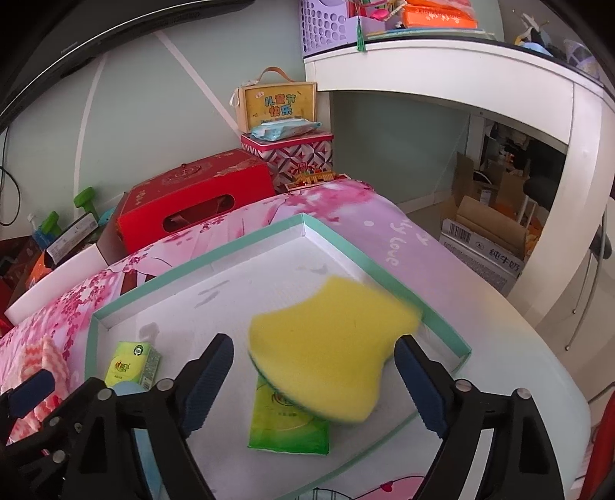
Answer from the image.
From this vantage point, how far off is the spot at pixel (395, 95)? A rough figure will do. 74 centimetres.
From this vantage point, how far off is the spot at pixel (296, 474)? A rough figure will do. 11 centimetres.
From this vantage point, how far off is the spot at pixel (290, 147)? A rough figure will do. 50 centimetres.
From this vantage point, how far off is the spot at pixel (213, 195)? A rough figure will do. 42 centimetres.
From this vantage point, how far off is the spot at pixel (207, 250)? A rough figure will do. 29 centimetres.
From this vantage point, how far off is the spot at pixel (128, 380)? A rough figure will do. 13 centimetres.
From the camera, how far is the spot at pixel (379, 412)? A rough figure will do. 14 centimetres.
